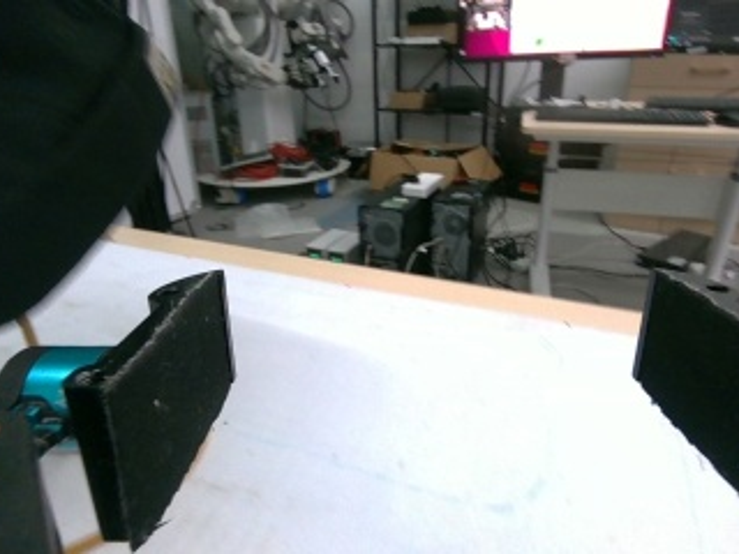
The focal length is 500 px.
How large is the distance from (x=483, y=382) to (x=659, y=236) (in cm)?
245.9

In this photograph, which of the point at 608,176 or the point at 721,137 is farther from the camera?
the point at 608,176

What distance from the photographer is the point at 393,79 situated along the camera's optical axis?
11.459ft

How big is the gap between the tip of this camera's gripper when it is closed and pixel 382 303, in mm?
338

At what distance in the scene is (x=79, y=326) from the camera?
1.416 feet

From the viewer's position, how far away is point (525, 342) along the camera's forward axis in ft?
1.27

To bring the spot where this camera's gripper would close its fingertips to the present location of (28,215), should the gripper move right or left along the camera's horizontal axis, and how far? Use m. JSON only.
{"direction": "left", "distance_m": 0.127}

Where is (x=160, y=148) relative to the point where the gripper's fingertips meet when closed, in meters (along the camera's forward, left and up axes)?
(0.109, 0.103, 0.063)

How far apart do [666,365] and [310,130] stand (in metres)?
3.77

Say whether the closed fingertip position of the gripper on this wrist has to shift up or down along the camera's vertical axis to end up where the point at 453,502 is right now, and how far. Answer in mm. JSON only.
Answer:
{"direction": "down", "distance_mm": 109}

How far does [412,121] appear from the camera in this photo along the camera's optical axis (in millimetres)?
3499

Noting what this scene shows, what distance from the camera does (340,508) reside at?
25.5 cm

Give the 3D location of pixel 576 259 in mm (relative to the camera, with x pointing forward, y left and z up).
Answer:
(2207, -918, 77)

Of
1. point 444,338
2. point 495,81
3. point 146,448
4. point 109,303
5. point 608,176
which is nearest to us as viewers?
point 146,448

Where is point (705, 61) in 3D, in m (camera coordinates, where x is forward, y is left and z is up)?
(2.065, -1.416, 0.910)

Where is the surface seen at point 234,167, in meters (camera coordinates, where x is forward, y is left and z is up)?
(3.090, 0.826, 0.672)

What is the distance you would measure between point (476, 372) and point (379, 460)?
10.7 centimetres

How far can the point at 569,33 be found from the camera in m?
1.48

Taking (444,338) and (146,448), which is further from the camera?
(444,338)

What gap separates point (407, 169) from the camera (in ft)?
8.97

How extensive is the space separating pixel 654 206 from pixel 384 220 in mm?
977

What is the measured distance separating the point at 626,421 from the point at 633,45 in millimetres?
1496

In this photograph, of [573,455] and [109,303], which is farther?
[109,303]

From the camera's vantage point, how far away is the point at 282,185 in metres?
3.27

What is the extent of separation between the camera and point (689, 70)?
6.907 ft

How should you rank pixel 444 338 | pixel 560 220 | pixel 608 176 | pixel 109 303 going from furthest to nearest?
pixel 560 220 → pixel 608 176 → pixel 109 303 → pixel 444 338

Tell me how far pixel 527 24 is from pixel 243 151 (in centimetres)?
216.4
